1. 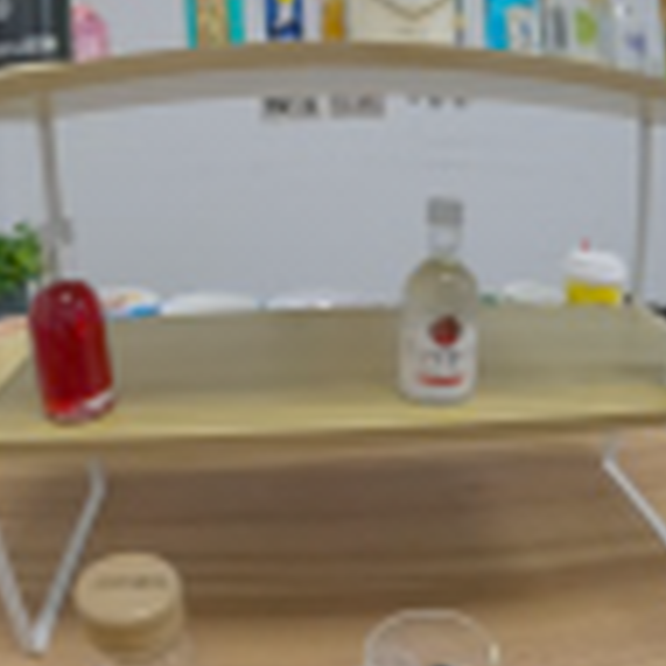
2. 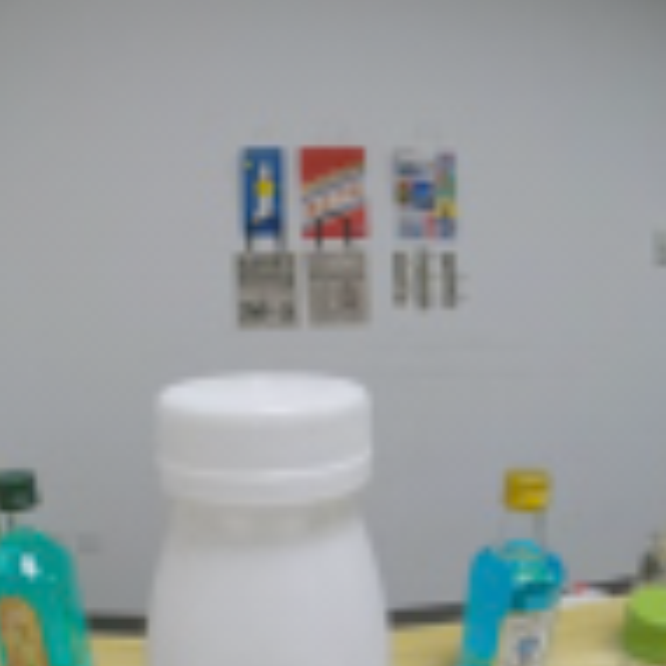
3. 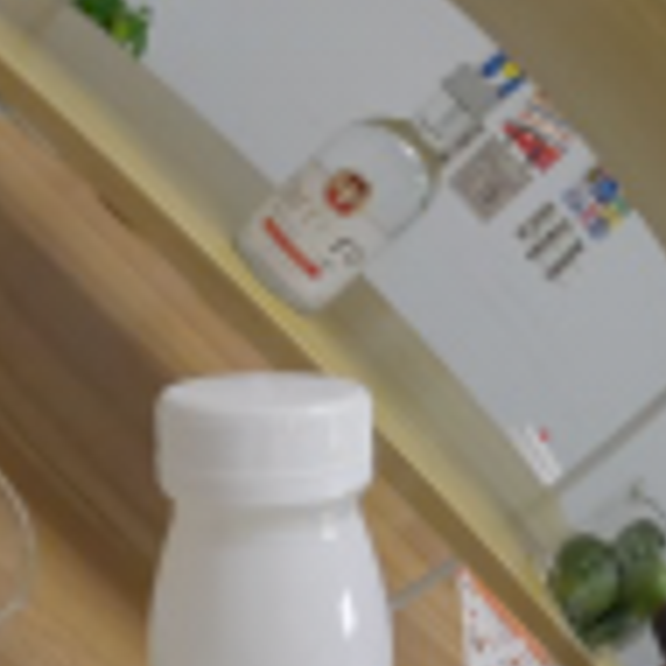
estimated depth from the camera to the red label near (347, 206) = 18 cm
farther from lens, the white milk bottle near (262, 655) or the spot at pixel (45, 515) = The spot at pixel (45, 515)
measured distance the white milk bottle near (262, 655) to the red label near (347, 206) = 13 cm
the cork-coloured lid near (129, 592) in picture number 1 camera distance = 19 cm
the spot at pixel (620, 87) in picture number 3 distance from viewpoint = 23 cm
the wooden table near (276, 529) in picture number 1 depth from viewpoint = 46 cm
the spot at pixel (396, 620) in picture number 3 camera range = 45 cm
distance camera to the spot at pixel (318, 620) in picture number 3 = 9 cm
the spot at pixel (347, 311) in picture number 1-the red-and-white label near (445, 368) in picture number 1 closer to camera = The red-and-white label near (445, 368) in picture number 1
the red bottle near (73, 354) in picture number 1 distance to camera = 27 cm
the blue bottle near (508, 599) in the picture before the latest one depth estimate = 21 cm
